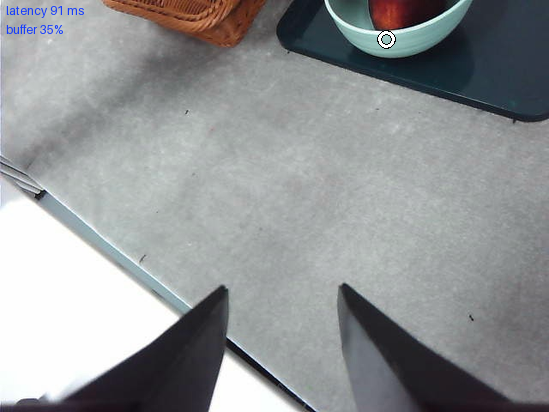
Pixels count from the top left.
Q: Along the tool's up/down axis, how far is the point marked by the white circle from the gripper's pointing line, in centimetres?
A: 8.3 up
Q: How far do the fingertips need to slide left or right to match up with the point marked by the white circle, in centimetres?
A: 7.8 right
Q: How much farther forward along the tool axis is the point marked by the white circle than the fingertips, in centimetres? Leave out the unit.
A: 20.9
